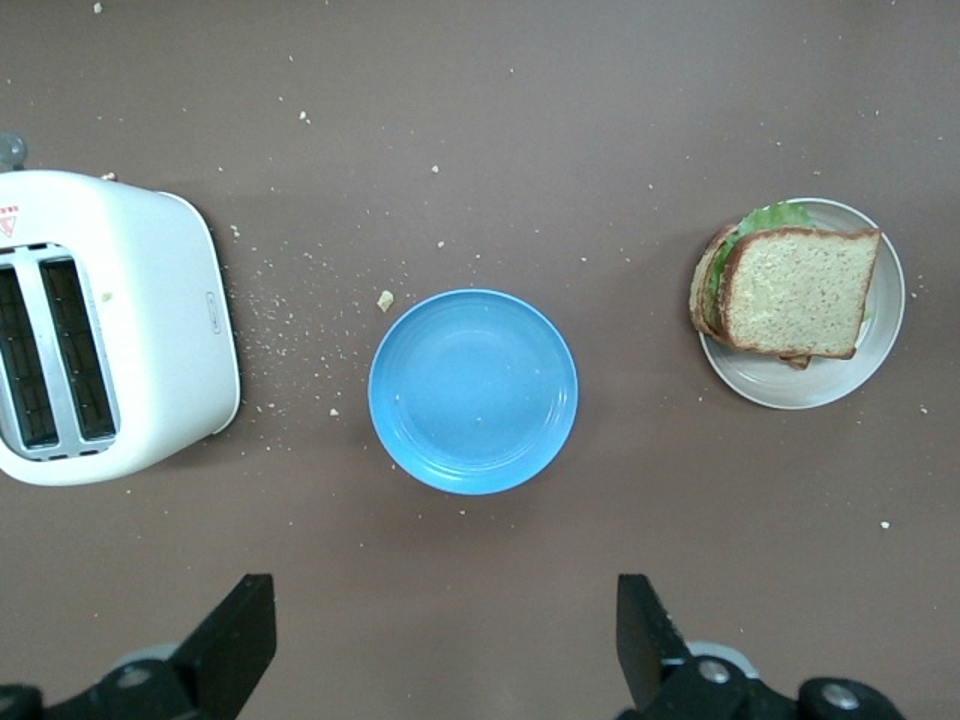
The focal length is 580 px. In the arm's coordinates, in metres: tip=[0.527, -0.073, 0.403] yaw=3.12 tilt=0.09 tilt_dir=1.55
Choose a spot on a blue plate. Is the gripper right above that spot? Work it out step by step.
Blue plate: at (471, 374)
Where the gripper would land: (474, 359)
Offset right in the picture ≈ -0.003 m
Offset up in the picture ≈ -0.015 m
Picture right, in the arm's axes = (cos(yaw), sin(yaw)) = (cos(3.12), sin(3.12)) = (-1.000, 0.022)
Picture up, in the arm's axes = (-sin(yaw), cos(yaw)) = (-0.022, -1.000)
Move = offset right × picture right + offset up × picture up = -0.003 × (-1.000, 0.022) + (-0.015) × (-0.022, -1.000) = (0.003, 0.015) m
New position = tip + move = (0.527, -0.073) + (0.003, 0.015) = (0.530, -0.058) m
Length of the move = √(0.003² + 0.015²) = 0.015 m
Lined up (within 0.02 m)? 0.015 < 0.02, so yes
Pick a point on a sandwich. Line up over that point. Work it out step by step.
Sandwich: at (782, 284)
Where the gripper would land: (474, 359)
Offset right in the picture ≈ 0.258 m
Offset up in the picture ≈ 0.070 m
Picture right, in the arm's axes = (cos(yaw), sin(yaw)) = (cos(3.12), sin(3.12)) = (-1.000, 0.022)
Picture up, in the arm's axes = (-sin(yaw), cos(yaw)) = (-0.022, -1.000)
Move = offset right × picture right + offset up × picture up = 0.258 × (-1.000, 0.022) + 0.070 × (-0.022, -1.000) = (-0.260, -0.064) m
New position = tip + move = (0.527, -0.073) + (-0.260, -0.064) = (0.267, -0.137) m
Length of the move = √((-0.260)² + (-0.064)²) = 0.268 m
Lined up before moving (within 0.02 m)? 0.268 ≥ 0.02, so no
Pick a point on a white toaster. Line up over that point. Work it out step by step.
White toaster: at (117, 368)
Where the gripper would land: (474, 359)
Offset right in the picture ≈ -0.245 m
Offset up in the picture ≈ 0.024 m
Picture right, in the arm's axes = (cos(yaw), sin(yaw)) = (cos(3.12), sin(3.12)) = (-1.000, 0.022)
Picture up, in the arm's axes = (-sin(yaw), cos(yaw)) = (-0.022, -1.000)
Move = offset right × picture right + offset up × picture up = -0.245 × (-1.000, 0.022) + 0.024 × (-0.022, -1.000) = (0.244, -0.029) m
New position = tip + move = (0.527, -0.073) + (0.244, -0.029) = (0.771, -0.102) m
Length of the move = √(0.244² + (-0.029)²) = 0.246 m
Lined up before moving (within 0.02 m)? 0.246 ≥ 0.02, so no
